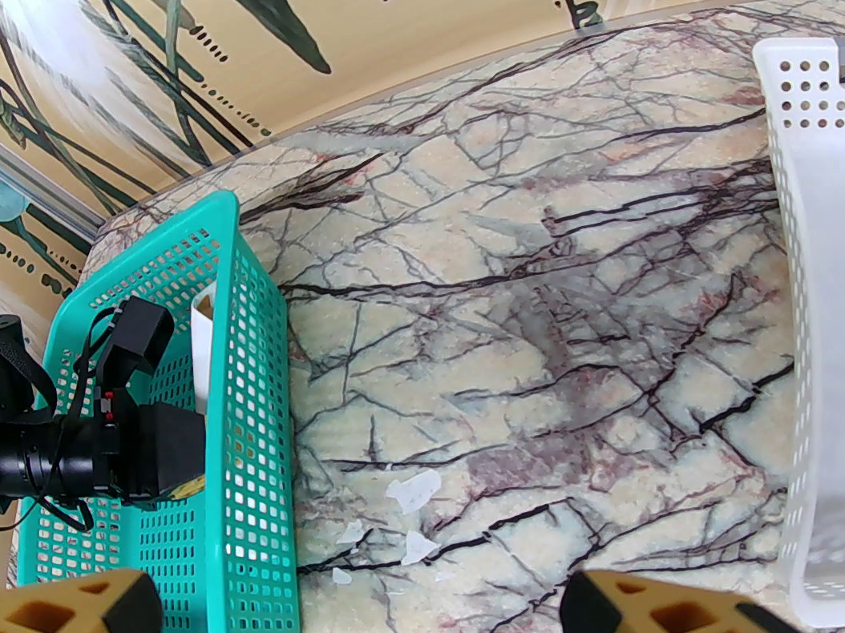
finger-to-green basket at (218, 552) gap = 18.9 centimetres
